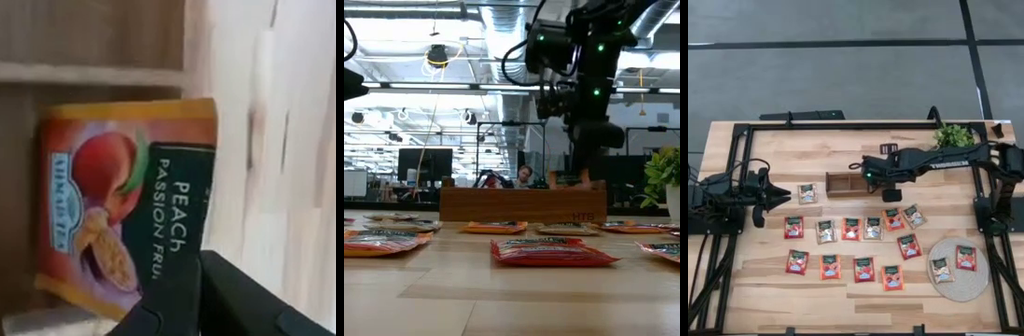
**Question:** what is distance between the point at (307, 211) and the red tea sachet at (112, 206)
(Unit: cm)
**Answer:** Straight line: 13.6 cm.

**Question:** what is distance between the point at (245, 22) and the point at (155, 256)
(Unit: cm)
**Answer:** Straight line: 12.0 cm.

**Question:** what is distance between the point at (176, 74) and the point at (4, 198)
(Unit: cm)
**Answer:** Straight line: 7.8 cm.

**Question:** what is distance between the point at (331, 149) and the point at (19, 263)
(Unit: cm)
**Answer:** Straight line: 16.3 cm.

**Question:** how far behind the point at (4, 198), depth-wise, is the point at (245, 22)? (Unit: cm)
**Answer:** The point at (245, 22) is 3.9 cm farther back.

**Question:** I'm trying to figure out if the point at (331, 149) or the point at (176, 74) is closer to the camera. Which?
**Answer:** The point at (176, 74), by the look of it.

